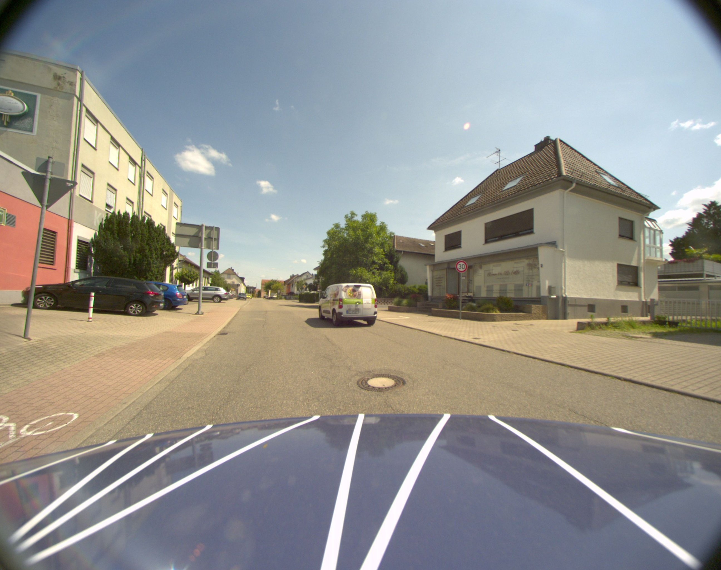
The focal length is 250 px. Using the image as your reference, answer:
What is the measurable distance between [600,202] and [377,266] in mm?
16476

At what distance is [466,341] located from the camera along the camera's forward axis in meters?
7.84

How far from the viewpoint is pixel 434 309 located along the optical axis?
16.8m

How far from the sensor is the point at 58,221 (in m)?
11.5

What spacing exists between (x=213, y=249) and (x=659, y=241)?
29.2m

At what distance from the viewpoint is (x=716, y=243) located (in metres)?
48.5

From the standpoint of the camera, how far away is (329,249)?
2887 centimetres

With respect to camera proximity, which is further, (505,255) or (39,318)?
(505,255)

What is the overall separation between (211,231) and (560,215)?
18.7m

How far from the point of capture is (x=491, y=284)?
16497 mm

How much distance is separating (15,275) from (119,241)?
16.2 ft

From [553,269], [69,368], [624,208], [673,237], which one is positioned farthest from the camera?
[673,237]

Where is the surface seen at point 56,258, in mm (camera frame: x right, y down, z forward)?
(-13800, -1323, 11442)

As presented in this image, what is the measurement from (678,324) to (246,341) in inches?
722

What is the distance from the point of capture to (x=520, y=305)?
579 inches

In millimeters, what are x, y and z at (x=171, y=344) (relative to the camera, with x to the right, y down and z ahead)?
(-5283, 1580, 7017)

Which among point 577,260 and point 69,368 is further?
point 577,260

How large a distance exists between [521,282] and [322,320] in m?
11.6

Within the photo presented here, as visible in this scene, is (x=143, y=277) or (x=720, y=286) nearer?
(x=143, y=277)

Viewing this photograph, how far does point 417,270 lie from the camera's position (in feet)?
97.8

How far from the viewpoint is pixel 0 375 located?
4.09 meters

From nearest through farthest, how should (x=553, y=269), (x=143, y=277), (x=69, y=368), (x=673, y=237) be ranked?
(x=69, y=368), (x=553, y=269), (x=143, y=277), (x=673, y=237)

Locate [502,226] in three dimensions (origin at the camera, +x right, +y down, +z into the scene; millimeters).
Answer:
(9245, -4044, 16668)
